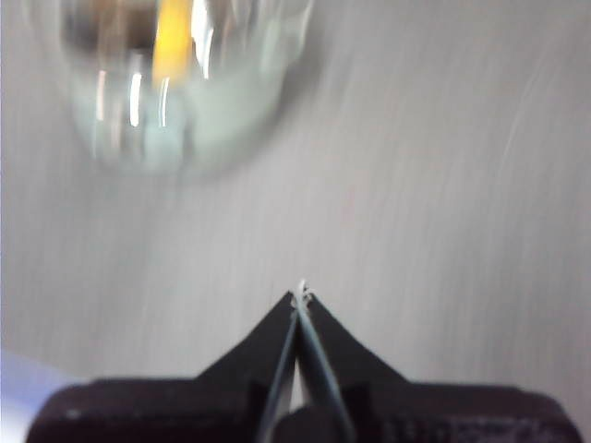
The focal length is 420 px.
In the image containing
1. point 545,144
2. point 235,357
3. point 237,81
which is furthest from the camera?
point 545,144

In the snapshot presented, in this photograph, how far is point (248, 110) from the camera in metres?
0.440

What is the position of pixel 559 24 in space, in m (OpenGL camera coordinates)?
(0.386, 0.295, -0.627)

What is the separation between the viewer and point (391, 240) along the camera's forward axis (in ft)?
1.482

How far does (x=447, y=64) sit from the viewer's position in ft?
1.923

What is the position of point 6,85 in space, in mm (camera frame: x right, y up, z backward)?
(-394, 180, -554)

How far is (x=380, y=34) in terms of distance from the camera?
2.012 ft

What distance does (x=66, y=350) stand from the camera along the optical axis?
391 mm

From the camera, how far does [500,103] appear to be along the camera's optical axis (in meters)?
0.551

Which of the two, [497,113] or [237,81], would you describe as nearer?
[237,81]

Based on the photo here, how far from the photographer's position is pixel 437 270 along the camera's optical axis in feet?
1.423

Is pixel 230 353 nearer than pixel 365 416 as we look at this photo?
No

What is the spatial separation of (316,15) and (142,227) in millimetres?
411

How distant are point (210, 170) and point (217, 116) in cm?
9.3

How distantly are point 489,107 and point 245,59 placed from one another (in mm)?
337

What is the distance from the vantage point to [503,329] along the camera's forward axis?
1.325 feet

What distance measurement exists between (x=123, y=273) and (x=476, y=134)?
1.459ft

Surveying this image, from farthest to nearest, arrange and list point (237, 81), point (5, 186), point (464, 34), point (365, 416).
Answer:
point (464, 34) → point (5, 186) → point (237, 81) → point (365, 416)

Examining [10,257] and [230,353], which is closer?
[230,353]

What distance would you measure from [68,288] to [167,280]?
0.097 m

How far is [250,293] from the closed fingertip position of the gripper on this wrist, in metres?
0.307

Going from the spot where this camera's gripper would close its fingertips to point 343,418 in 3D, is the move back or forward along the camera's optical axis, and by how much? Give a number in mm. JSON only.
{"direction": "back", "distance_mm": 49}

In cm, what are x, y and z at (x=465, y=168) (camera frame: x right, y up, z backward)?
(19.5, 6.2, -49.9)

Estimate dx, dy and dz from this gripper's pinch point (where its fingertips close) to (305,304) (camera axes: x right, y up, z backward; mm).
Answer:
(0, 5, 2)

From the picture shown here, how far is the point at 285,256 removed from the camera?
0.442 meters

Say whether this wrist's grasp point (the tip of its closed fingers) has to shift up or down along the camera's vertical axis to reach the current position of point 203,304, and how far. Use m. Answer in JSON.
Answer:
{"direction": "down", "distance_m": 0.054}

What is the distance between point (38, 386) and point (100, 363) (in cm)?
5.5
